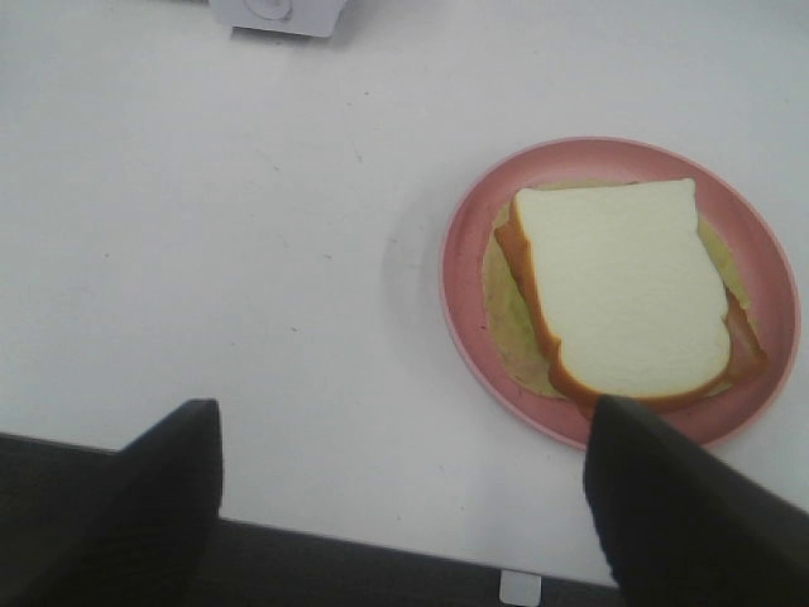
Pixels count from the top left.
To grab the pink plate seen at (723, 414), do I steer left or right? Right
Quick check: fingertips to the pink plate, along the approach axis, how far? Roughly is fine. 19 cm
